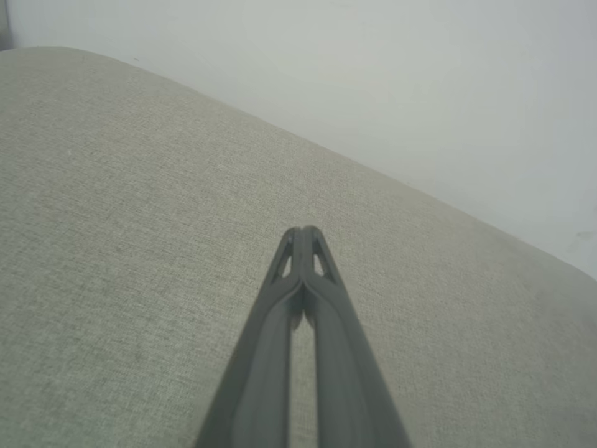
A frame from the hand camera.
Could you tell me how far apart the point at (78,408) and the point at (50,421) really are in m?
0.012
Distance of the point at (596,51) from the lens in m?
0.489
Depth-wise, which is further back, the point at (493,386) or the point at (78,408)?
point at (493,386)
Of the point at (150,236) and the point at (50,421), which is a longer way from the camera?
point at (150,236)
